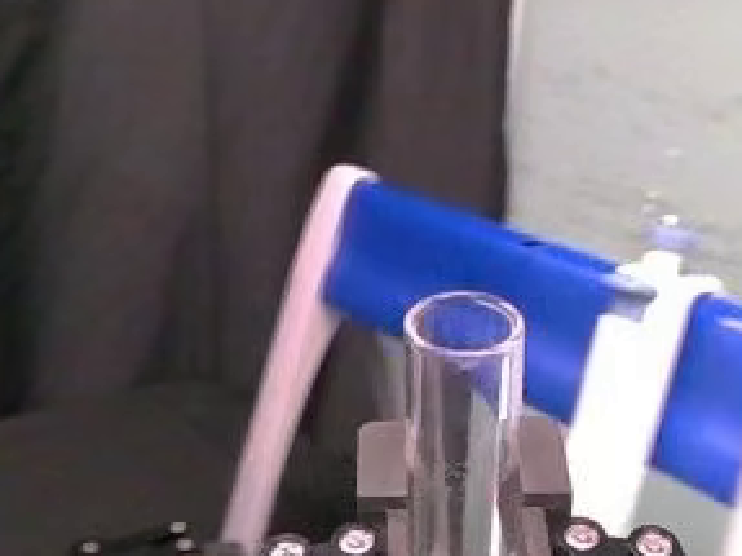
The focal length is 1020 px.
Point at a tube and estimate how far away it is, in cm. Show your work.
Pixel: (482, 412)
Endpoints: (409, 477), (515, 477)
Size in pixels = 515 - 409 = 106 px
Real size ≈ 1.4 cm
Distance from the camera = focal length * real size / size in pixels = 1020 * 1.4 / 106 = 13.5 cm
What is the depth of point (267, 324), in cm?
97.2
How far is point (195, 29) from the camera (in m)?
0.863
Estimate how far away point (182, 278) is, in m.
0.914
